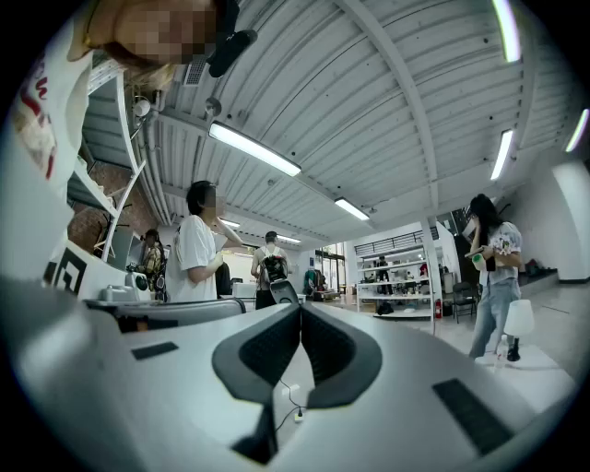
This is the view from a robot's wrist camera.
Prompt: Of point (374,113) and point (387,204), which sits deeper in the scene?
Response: Point (387,204).

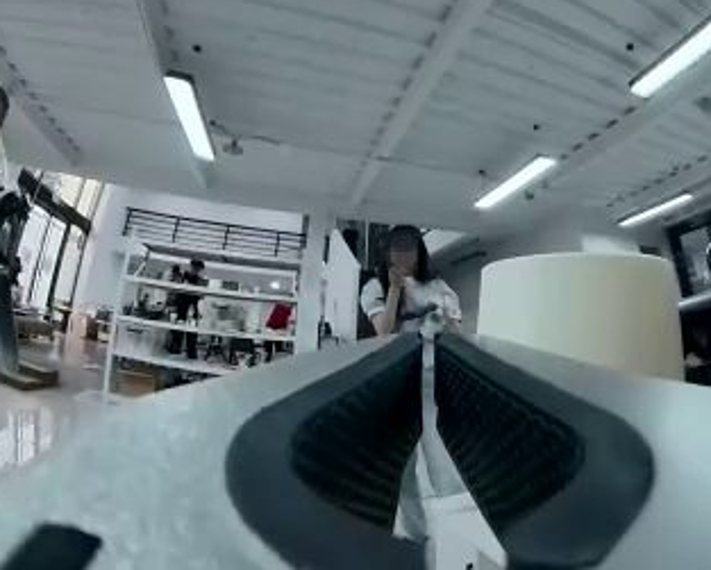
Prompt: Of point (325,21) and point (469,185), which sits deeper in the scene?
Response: Point (469,185).

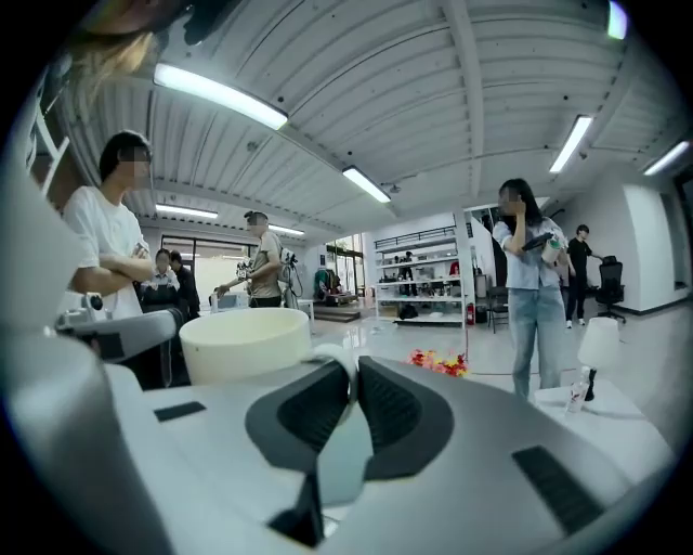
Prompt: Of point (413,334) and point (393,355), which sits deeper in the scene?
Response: Point (413,334).

